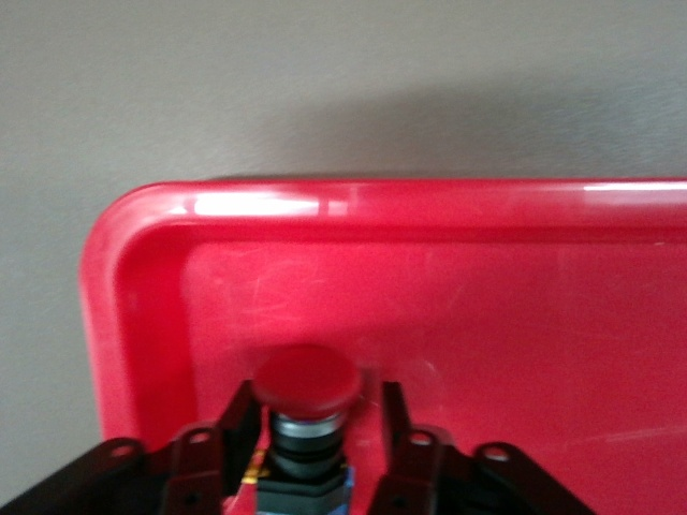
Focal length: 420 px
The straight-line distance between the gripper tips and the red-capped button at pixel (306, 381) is 32 mm.
